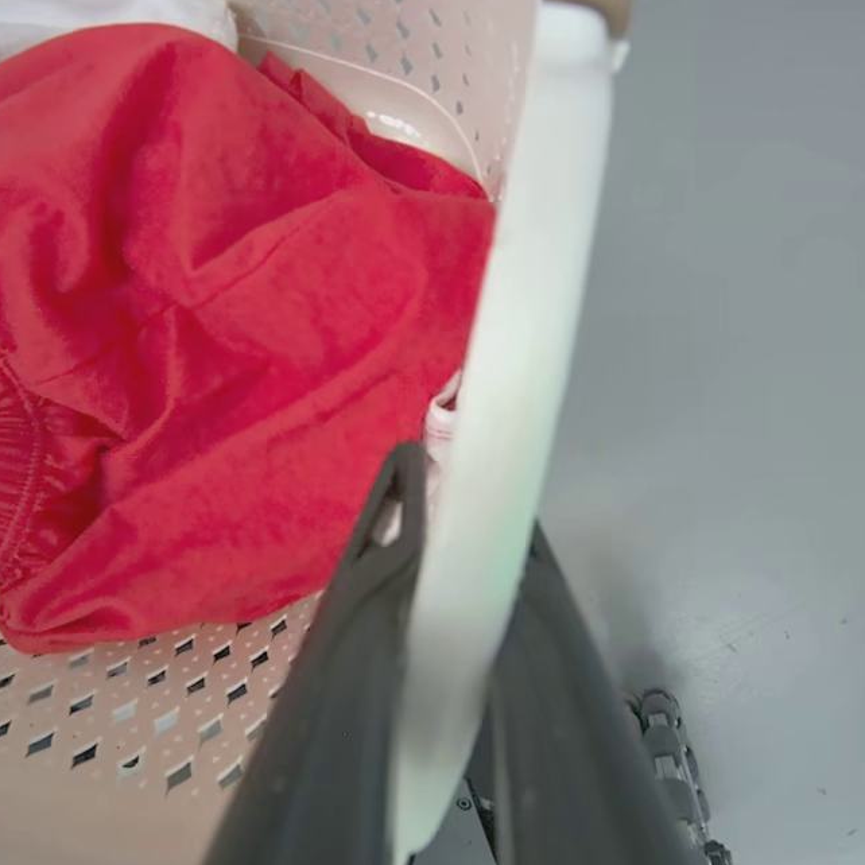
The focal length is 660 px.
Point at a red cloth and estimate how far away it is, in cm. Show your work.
Pixel: (178, 262)
Opposite edges: (109, 27), (209, 620)
Apparent size = sqrt((209 - 109)**2 + (620 - 27)**2) = 601 px
Actual size ~ 18.7 cm
Distance = focal length * actual size / apparent size = 660 * 18.7 / 601 = 20.5 cm
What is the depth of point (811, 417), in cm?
40.2
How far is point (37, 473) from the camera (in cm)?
20.9
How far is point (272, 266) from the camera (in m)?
0.19
